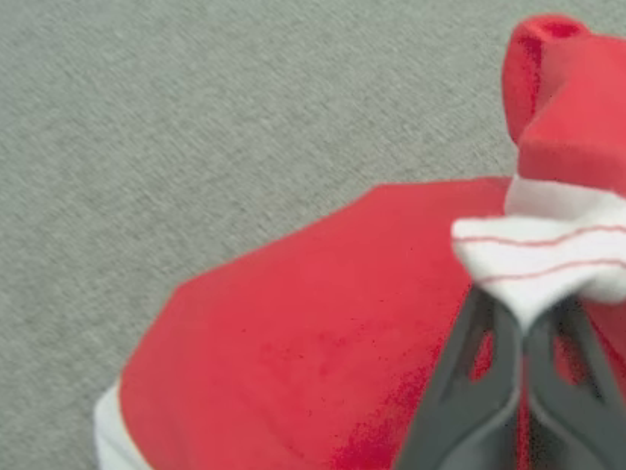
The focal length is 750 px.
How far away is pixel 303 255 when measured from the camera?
188mm

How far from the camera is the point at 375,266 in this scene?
18.3 cm

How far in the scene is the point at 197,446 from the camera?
163 mm

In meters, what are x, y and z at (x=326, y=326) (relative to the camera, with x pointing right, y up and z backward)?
(0.003, -0.021, -0.172)

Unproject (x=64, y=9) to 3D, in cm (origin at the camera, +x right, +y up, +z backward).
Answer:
(-9.7, 9.0, -32.9)

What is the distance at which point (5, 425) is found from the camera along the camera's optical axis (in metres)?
0.21

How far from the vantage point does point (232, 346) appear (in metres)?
0.17

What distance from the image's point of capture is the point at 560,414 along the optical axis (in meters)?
0.08

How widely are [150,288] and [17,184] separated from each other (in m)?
0.06

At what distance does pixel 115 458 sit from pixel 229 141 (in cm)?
12.4

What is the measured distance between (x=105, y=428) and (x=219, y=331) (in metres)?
0.04

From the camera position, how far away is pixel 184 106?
0.929 ft

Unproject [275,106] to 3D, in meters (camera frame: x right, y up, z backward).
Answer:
(-0.013, 0.047, -0.283)

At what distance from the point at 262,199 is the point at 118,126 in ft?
0.20

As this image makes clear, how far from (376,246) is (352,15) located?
0.16m

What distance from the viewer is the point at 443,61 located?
30.0 centimetres

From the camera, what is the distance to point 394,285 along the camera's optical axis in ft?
0.58
